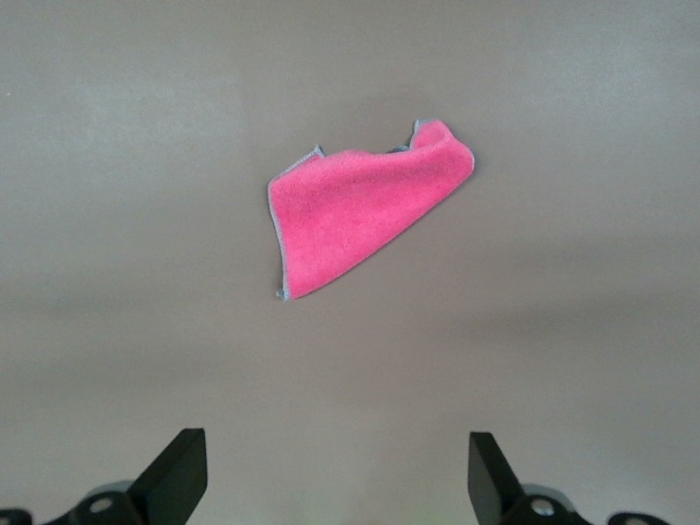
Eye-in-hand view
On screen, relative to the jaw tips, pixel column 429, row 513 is lower.
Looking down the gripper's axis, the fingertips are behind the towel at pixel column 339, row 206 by 372 millimeters.
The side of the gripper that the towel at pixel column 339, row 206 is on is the left.
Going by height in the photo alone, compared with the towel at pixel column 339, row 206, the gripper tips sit lower.
